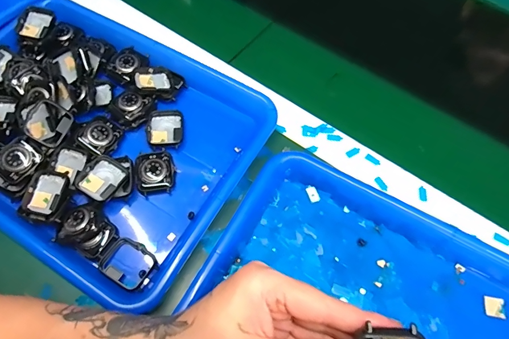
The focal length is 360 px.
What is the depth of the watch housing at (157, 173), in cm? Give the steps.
Edges: (154, 152), (154, 193)
True size ≈ 4.0 cm
Size in the image = 193 − 152 = 41 px
Depth = focal length × true size ÷ size in the image = 360 × 4.0 ÷ 41 = 35.1 cm
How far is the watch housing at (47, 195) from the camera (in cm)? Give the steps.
Edges: (58, 172), (33, 221)
True size ≈ 5.1 cm
Size in the image = √((58 − 33)² + (221 − 172)²) = 55 px
Depth = focal length × true size ÷ size in the image = 360 × 5.1 ÷ 55 = 33.4 cm
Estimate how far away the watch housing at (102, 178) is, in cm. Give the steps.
Edges: (117, 161), (88, 196)
True size ≈ 4.4 cm
Size in the image = √((117 − 88)² + (196 − 161)²) = 45 px
Depth = focal length × true size ÷ size in the image = 360 × 4.4 ÷ 45 = 35.2 cm
